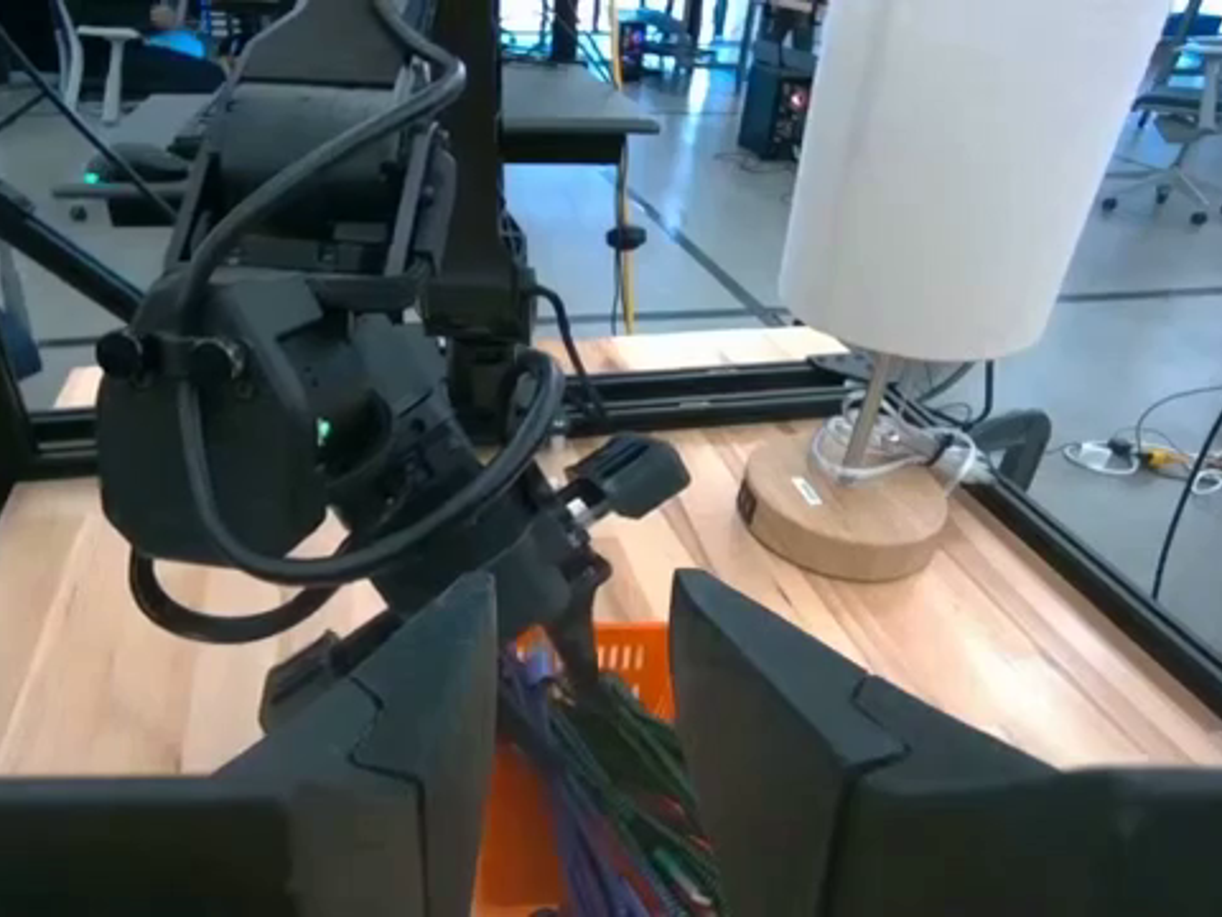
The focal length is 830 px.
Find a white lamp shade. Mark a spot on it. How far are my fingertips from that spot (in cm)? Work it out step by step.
Where the fingertips would meet: pixel (590, 603), depth ~ 10.9 cm
White lamp shade: pixel (971, 92), depth ~ 39.2 cm
Forward = object depth - fingertip depth = 39.2 - 10.9 = 28.3 cm
Right of the fingertips ~ 21.0 cm
Down from the fingertips ~ -19.6 cm
Total distance = sqrt(forward**2 + right**2 + down**2) = sqrt(28.3**2 + 21.0**2 + (-19.6)**2) = 40.3 cm
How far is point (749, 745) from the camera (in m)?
0.079
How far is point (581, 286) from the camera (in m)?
3.108
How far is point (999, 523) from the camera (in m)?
0.616
